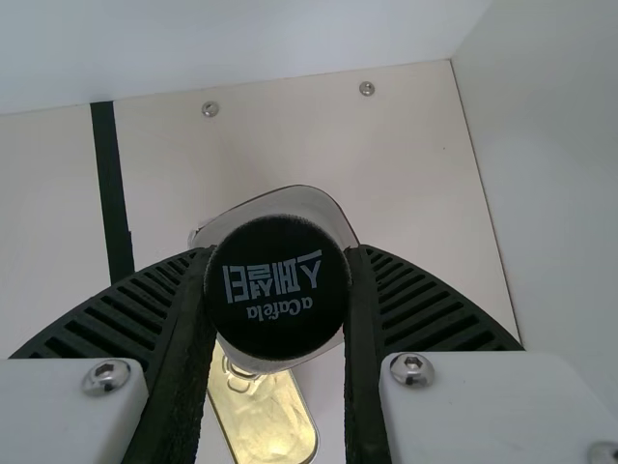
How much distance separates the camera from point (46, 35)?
0.239 meters

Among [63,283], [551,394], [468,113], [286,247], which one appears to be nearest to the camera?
[551,394]

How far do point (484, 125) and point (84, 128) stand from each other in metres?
0.338

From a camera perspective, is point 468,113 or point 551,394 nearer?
point 551,394

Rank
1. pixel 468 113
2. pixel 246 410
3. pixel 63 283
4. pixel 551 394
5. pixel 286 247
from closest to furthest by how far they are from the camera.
pixel 551 394
pixel 286 247
pixel 246 410
pixel 63 283
pixel 468 113

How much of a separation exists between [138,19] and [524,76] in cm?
26.7

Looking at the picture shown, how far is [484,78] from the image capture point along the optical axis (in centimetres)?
31.4

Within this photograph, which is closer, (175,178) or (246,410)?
(246,410)

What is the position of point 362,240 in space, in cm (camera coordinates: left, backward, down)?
(-4.4, -31.9, 0.8)

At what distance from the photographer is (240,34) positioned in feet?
0.894

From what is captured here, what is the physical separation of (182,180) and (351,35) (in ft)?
0.589

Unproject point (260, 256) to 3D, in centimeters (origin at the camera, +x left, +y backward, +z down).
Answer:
(1.2, -9.3, 0.6)

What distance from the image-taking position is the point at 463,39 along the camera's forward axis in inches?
12.95

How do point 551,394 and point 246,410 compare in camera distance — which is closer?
point 551,394

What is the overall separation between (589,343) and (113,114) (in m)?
0.400

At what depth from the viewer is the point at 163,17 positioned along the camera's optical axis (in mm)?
244

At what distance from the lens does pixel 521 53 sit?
269 mm

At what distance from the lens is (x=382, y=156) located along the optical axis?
33.3cm

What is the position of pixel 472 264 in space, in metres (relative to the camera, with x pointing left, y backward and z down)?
(-0.140, -0.325, 0.028)

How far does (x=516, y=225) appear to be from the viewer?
307mm

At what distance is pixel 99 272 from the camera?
297 millimetres

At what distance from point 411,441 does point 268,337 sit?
0.048m

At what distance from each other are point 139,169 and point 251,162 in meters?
0.092
